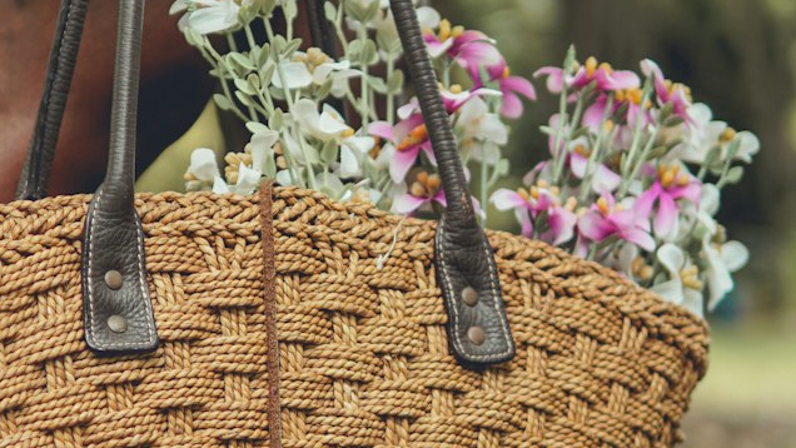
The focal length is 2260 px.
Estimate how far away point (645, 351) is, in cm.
119.2
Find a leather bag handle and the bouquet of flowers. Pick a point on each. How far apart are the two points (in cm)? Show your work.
Leather bag handle: at (117, 187), depth ≈ 107.3 cm
Bouquet of flowers: at (381, 140), depth ≈ 121.1 cm
Difference across the image ≈ 13.7 cm
Depth difference = 121.1 − 107.3 = 13.8 cm
Straight-line distance = √(difference across the image² + depth difference²) = √(13.7² + 13.8²) = 19.4 cm
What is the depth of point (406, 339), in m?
1.127
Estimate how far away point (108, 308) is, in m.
1.080
